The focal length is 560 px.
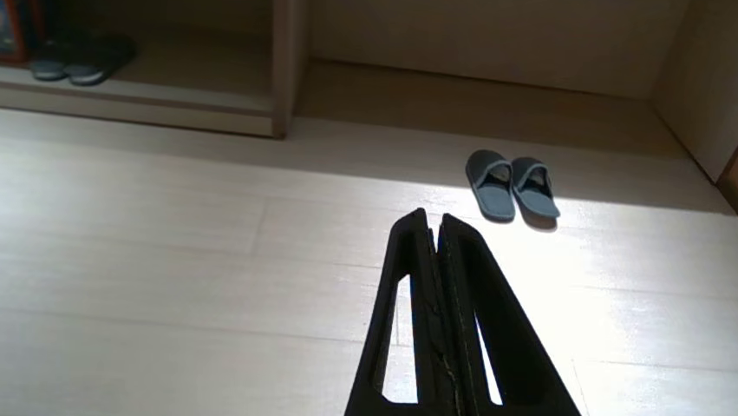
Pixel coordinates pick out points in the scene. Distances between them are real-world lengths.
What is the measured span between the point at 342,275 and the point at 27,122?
89.3 centimetres

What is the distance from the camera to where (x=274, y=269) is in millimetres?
1069

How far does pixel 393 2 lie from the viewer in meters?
1.765

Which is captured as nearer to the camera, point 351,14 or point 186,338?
point 186,338

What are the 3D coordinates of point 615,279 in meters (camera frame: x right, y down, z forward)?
(0.520, 0.150, 1.150)

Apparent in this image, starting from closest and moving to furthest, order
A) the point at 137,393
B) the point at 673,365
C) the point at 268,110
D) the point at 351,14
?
the point at 137,393
the point at 673,365
the point at 268,110
the point at 351,14

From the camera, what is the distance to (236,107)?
4.662ft

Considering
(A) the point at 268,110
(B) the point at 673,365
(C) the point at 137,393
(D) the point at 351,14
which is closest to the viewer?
(C) the point at 137,393

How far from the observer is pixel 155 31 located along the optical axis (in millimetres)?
1718

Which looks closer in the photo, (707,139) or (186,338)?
(186,338)

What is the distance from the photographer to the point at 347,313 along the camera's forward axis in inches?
39.37

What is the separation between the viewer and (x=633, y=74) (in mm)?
1860

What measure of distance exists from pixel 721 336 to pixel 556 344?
0.356 metres

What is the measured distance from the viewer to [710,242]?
4.224 ft

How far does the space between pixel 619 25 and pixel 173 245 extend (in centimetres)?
150.0

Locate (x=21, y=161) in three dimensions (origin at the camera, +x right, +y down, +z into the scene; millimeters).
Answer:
(-763, -101, 1260)

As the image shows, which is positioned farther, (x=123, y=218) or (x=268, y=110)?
(x=268, y=110)

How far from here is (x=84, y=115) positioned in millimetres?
1430

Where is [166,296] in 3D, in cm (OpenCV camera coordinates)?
(-35.7, 15.6, 98.8)

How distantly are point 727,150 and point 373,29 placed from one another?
1.085m

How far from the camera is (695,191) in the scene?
146.6 centimetres

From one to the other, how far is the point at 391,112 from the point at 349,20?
37.5cm

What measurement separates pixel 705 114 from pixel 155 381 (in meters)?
1.570
